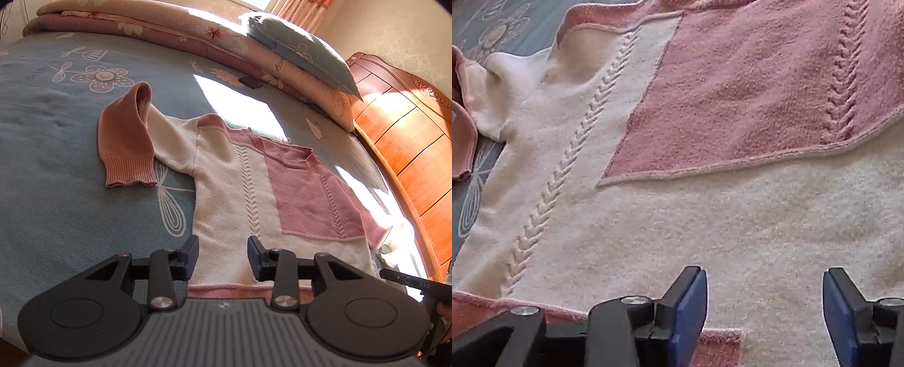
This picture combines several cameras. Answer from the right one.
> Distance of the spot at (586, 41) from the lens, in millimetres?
504
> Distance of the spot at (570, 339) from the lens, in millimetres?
91
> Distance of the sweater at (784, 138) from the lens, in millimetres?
283
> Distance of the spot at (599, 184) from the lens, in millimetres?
356
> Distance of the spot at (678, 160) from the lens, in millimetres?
324
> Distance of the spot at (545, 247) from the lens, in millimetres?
346
